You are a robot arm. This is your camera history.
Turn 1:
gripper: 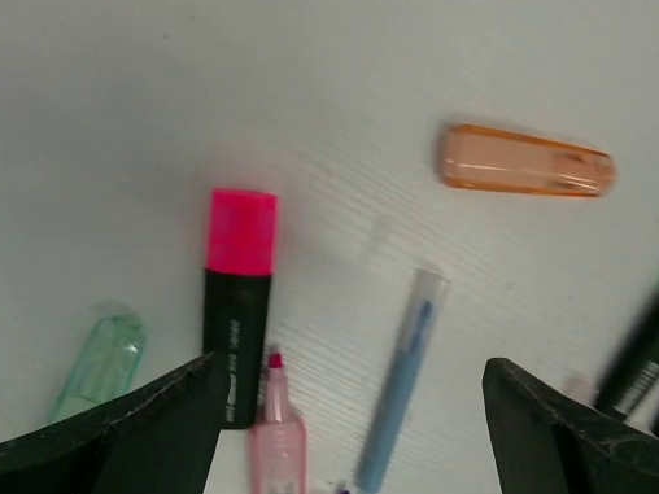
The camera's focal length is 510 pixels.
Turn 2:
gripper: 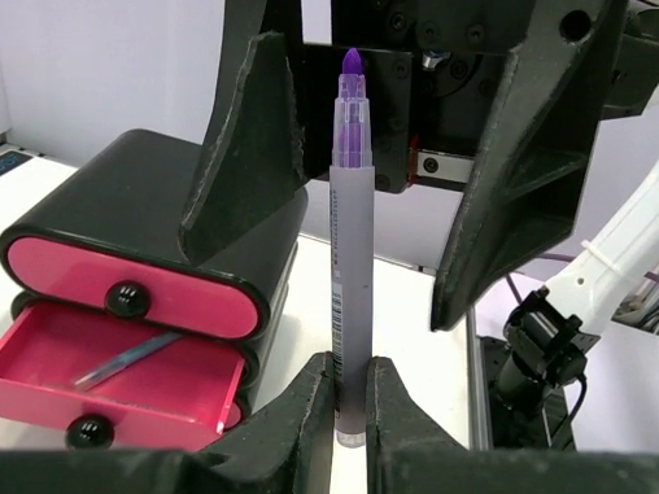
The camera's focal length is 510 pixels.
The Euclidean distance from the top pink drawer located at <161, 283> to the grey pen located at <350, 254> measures 27.5cm.
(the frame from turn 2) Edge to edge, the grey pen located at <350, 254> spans 1.1cm.
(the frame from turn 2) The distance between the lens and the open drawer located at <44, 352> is 39.5cm.
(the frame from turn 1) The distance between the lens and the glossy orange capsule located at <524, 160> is 22.5cm.
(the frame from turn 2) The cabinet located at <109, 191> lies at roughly 39.8cm from the camera.
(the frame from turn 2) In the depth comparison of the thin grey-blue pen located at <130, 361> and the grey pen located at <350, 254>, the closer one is the grey pen.
